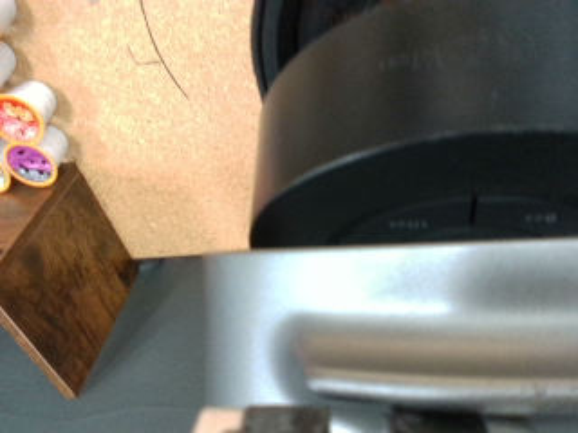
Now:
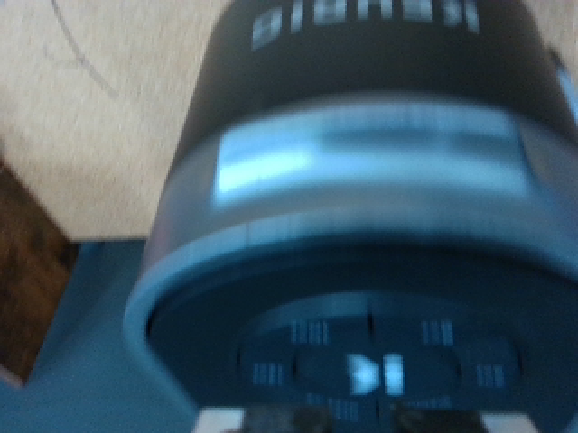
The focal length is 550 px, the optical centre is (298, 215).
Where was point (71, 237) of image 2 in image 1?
[132, 254]
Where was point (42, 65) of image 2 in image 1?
[123, 66]
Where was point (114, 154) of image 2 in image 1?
[181, 160]
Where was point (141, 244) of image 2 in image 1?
[199, 258]
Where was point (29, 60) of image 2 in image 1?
[112, 61]
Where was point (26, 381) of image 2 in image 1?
[77, 393]
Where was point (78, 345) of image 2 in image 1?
[132, 354]
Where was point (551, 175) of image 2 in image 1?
out of view
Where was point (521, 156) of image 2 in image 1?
out of view
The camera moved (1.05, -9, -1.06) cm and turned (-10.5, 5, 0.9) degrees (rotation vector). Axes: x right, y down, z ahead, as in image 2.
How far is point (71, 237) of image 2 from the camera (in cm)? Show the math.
Match in image 1: (132, 254)
Lens distortion: small
Corrected for the turn = (132, 254) rotated by (10.5, -5, -0.9) degrees = (77, 156)
Disparity in y = 156 - 237 = -81 px
Pixels from centre = 156 - 215 = -59 px
Depth = (focal length * move down - pixels from centre * move ahead) / disparity = (550 * (-9) - (-59) * (-1.06)) / (-81) = (-4950 - 62.54) / (-81) = -5012.54 / (-81) = 61.9 cm
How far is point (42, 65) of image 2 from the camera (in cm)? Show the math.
Match in image 1: (123, 66)
Lens distortion: small
Corrected for the turn = (123, 66) rotated by (10.5, -5, -0.9) degrees = (50, -53)
Disparity in y = -53 - 65 = -118 px
Pixels from centre = -53 - 215 = -268 px
Depth = (focal length * move down - pixels from centre * move ahead) / disparity = (550 * (-9) - (-268) * (-1.06)) / (-118) = (-4950 - 284.08) / (-118) = -5234.08 / (-118) = 44.4 cm
